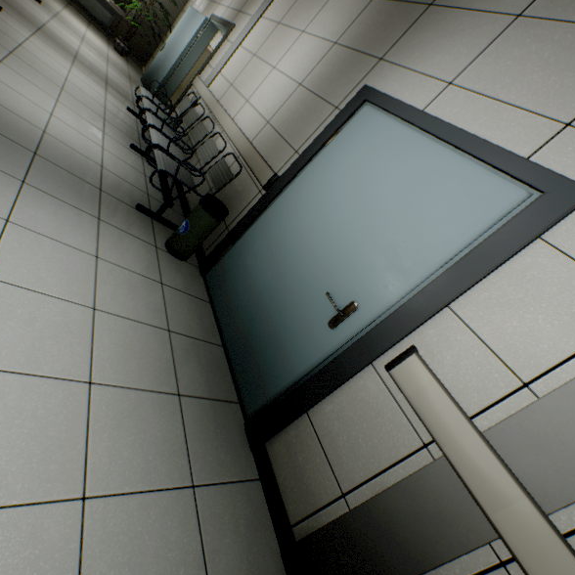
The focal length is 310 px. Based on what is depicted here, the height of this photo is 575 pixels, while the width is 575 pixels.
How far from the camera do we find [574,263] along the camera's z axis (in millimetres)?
1329

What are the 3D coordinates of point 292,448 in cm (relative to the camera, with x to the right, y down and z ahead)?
(3, 93, 182)

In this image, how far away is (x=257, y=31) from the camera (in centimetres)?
455

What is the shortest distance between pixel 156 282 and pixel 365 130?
78.2 inches

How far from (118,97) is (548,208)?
633cm

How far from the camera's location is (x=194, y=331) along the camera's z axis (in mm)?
2368

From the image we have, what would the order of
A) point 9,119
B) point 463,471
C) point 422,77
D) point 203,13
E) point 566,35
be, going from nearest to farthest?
1. point 463,471
2. point 566,35
3. point 422,77
4. point 9,119
5. point 203,13

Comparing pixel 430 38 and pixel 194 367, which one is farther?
pixel 430 38

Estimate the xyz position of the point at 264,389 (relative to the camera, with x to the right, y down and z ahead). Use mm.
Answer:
(-155, 681, 2086)

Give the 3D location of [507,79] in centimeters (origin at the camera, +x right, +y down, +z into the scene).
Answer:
(126, -120, 182)

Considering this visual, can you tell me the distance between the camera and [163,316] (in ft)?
7.32

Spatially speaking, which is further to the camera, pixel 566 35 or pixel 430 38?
pixel 430 38

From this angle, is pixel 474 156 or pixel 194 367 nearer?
pixel 474 156

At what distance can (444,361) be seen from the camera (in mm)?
1497

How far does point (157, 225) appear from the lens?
3.13 metres

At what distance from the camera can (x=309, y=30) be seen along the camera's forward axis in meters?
3.55

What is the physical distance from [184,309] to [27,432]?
1364 millimetres

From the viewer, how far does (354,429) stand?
1.64 m

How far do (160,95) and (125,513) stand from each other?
7.95 meters

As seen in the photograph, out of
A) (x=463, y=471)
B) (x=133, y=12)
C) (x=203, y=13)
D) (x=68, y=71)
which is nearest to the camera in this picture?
(x=463, y=471)

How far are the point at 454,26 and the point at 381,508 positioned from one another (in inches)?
119

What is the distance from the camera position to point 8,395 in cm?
121

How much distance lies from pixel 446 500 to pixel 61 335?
1.90 meters
